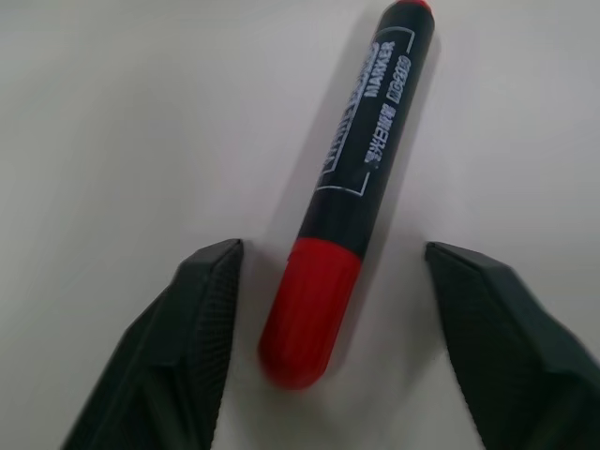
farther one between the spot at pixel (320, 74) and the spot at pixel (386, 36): spot at pixel (320, 74)
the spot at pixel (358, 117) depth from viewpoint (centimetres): 10.3
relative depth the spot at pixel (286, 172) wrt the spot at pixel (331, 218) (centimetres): 2.5
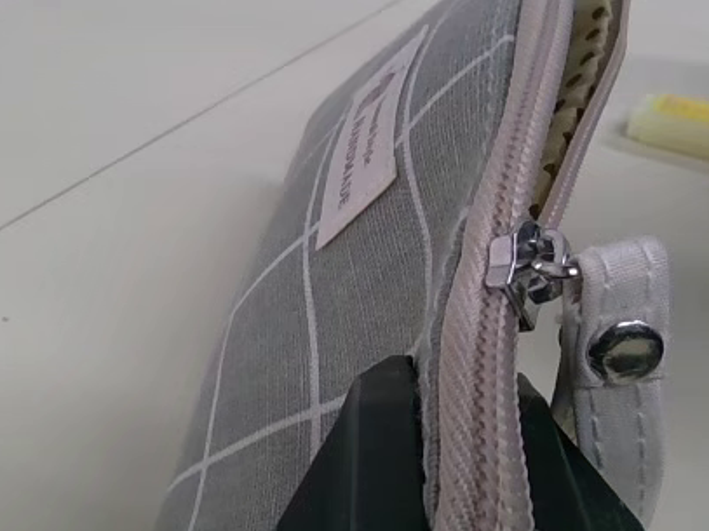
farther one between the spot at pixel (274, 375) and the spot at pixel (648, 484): spot at pixel (274, 375)
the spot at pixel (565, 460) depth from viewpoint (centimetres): 7.0
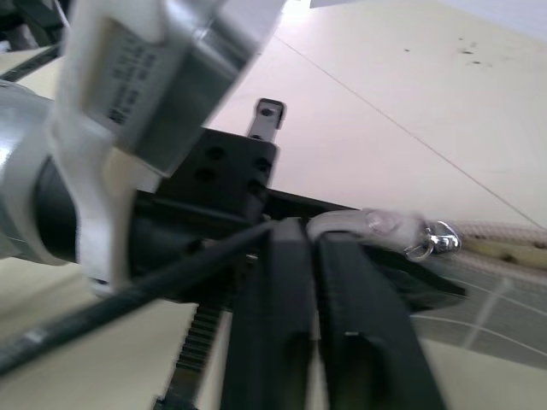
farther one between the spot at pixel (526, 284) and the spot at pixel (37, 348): spot at pixel (526, 284)
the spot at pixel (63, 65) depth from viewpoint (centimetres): 8.2
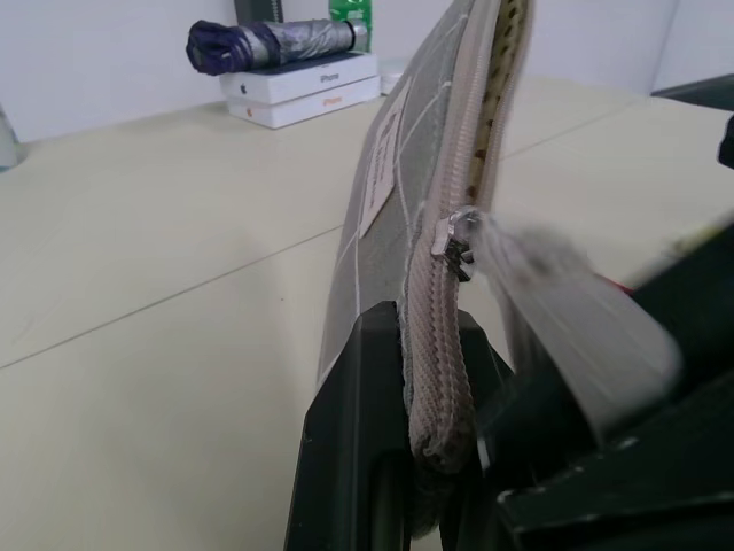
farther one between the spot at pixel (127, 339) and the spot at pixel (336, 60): spot at pixel (336, 60)
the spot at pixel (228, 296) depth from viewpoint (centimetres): 26.8
